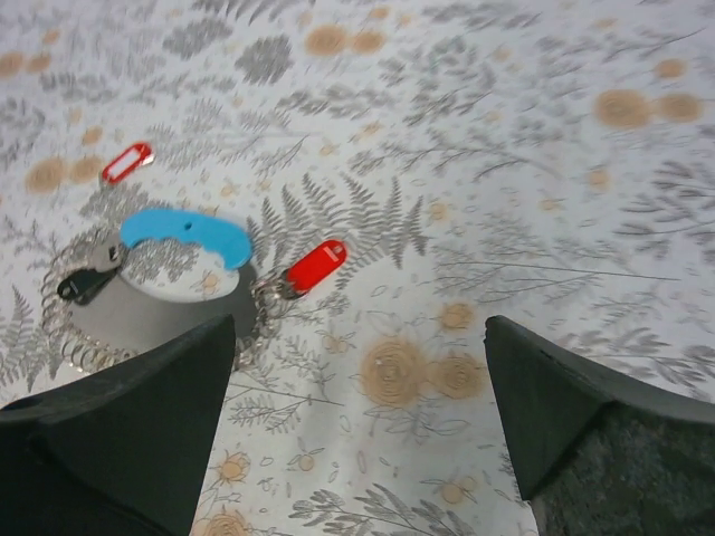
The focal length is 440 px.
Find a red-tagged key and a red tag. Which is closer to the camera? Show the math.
Red-tagged key: pixel (140, 155), depth ≈ 38.6 cm
Red tag: pixel (329, 256), depth ≈ 31.6 cm
Compare the depths: 31.6 < 38.6
Closer: red tag
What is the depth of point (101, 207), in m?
0.37
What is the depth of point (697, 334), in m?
0.26
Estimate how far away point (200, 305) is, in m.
0.32
